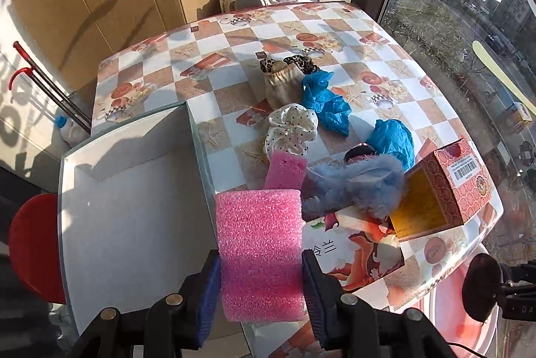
How wide is the pink foam block, for grasping purposes in cm?
Answer:
Something like 4.1 cm.
Is the pink foam block nearer to the camera than the blue fluffy toy, or the other way round?
Answer:
That would be the pink foam block.
